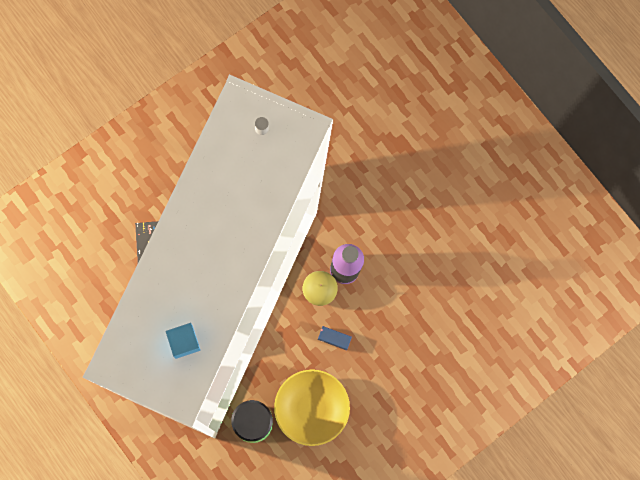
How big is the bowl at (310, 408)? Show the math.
Physical span ≈ 14.1 cm
Edge pixels: (285, 434), (338, 381)
Apparent span = √((338 - 285)² + (434 - 381)²) = 75 px
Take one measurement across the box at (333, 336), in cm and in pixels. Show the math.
Physical span ≈ 6.1 cm
Edge pixels: (320, 332), (349, 343)
Apparent span = √((349 - 320)² + (343 - 332)²) = 31 px
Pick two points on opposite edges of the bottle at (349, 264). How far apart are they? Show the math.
Physical span ≈ 5.6 cm
Edge pixels: (333, 257), (360, 270)
Apparent span = √((360 - 333)² + (270 - 257)²) = 30 px
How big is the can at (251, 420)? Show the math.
Physical span ≈ 7.4 cm
Edge pixels: (251, 400), (251, 442)
Apparent span = 442 - 400 = 42 px
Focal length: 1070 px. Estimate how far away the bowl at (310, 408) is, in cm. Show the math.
Distance from the camera = focal length · physical span / apparent span = 1070 · 14.1 / 75 = 201.2 cm
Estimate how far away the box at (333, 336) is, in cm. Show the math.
Distance from the camera = focal length · physical span / apparent span = 1070 · 6.1 / 31 = 210.5 cm
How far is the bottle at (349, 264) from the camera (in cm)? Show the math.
Distance from the camera = focal length · physical span / apparent span = 1070 · 5.6 / 30 = 199.7 cm
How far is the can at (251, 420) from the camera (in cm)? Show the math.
Distance from the camera = focal length · physical span / apparent span = 1070 · 7.4 / 42 = 188.5 cm
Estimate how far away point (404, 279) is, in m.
2.108
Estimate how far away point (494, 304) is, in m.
2.106
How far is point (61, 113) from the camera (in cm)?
296.9
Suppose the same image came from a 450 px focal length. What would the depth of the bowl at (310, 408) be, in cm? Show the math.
Distance from the camera = focal length · physical span / apparent span = 450 · 14.1 / 75 = 84.6 cm
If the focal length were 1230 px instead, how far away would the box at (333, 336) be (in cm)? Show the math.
Distance from the camera = focal length · physical span / apparent span = 1230 · 6.1 / 31 = 242.0 cm
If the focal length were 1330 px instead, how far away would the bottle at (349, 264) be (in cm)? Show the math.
Distance from the camera = focal length · physical span / apparent span = 1330 · 5.6 / 30 = 248.3 cm
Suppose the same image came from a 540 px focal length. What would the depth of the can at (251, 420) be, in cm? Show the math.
Distance from the camera = focal length · physical span / apparent span = 540 · 7.4 / 42 = 95.1 cm
